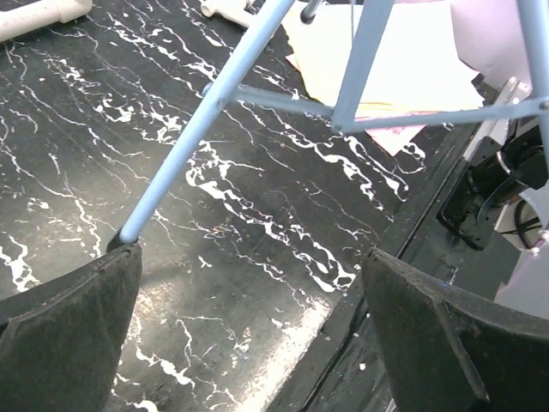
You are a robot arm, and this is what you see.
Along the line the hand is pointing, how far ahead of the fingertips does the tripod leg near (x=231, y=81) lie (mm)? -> It's 116 mm.
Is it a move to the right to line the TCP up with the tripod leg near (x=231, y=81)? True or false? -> False
